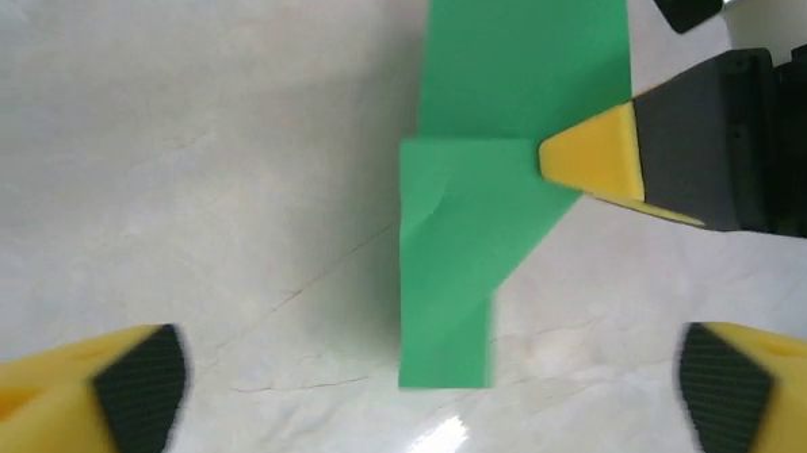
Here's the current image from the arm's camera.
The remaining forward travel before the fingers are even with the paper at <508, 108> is 13.5 cm.
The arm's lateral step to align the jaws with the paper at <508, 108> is 3.3 cm to the right.
